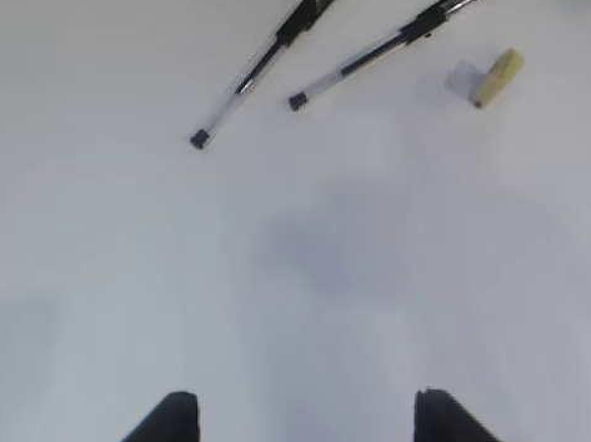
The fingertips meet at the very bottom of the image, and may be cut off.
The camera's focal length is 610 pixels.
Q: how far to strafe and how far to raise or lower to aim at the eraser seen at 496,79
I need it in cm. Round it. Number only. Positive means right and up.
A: [11, 5]
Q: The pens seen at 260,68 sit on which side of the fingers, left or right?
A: left
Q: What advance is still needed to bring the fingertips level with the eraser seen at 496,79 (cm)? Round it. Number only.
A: 27
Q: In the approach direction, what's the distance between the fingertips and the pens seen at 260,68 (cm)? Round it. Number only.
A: 28
